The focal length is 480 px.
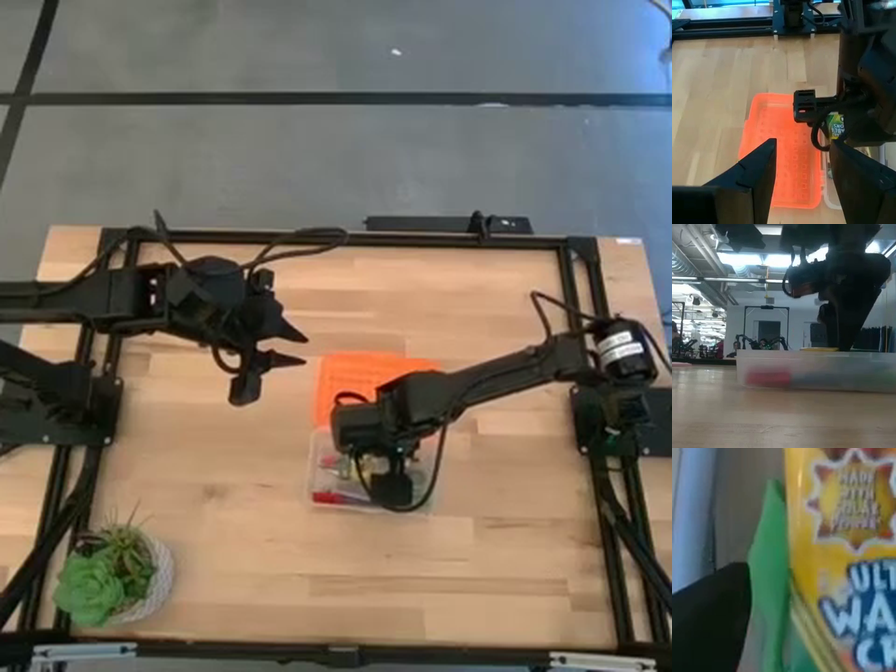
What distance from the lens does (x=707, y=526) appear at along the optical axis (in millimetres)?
144

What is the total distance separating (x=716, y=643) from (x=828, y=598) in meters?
0.03

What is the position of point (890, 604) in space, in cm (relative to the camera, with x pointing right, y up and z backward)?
(2.3, -1.0, -10.4)

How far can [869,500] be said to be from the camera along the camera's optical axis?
97 millimetres

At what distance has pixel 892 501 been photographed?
96mm

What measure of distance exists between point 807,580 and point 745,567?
0.046 ft

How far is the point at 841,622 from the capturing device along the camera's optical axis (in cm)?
10.8

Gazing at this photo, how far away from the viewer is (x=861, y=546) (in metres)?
0.10

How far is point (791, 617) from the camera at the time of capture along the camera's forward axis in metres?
0.11

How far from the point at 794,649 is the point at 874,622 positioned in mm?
19

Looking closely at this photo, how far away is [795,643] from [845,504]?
3.4 cm

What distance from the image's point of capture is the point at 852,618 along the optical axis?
0.351 ft

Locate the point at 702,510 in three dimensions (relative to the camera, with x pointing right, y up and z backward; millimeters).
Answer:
(-22, 14, -140)

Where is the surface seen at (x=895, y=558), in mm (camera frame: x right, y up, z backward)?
(23, 0, -100)

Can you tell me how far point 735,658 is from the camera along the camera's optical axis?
0.10 meters

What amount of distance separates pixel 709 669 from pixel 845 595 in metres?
0.03

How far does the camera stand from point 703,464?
136 millimetres
